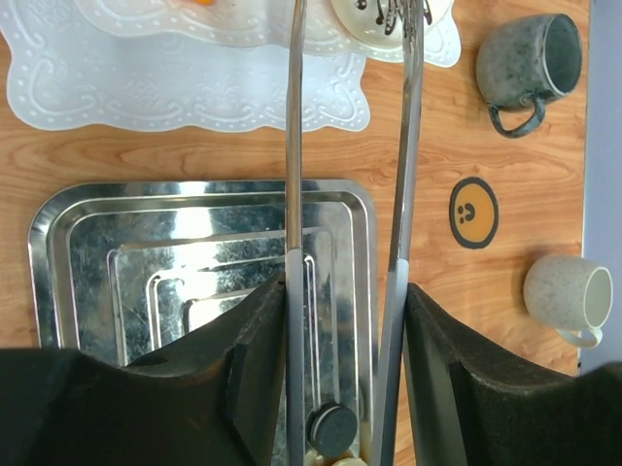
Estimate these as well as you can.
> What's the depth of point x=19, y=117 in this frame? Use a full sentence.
The camera is separated from point x=19, y=117 by 9.3 in.
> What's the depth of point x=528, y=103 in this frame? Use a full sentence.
The camera is separated from point x=528, y=103 by 16.4 in.
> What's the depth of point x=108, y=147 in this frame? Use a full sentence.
The camera is separated from point x=108, y=147 by 11.1 in.
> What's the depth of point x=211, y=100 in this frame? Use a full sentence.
The camera is separated from point x=211, y=100 by 12.0 in.
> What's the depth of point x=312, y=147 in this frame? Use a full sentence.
The camera is separated from point x=312, y=147 by 14.2 in.
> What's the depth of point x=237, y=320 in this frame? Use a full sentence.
The camera is separated from point x=237, y=320 by 4.0 in.
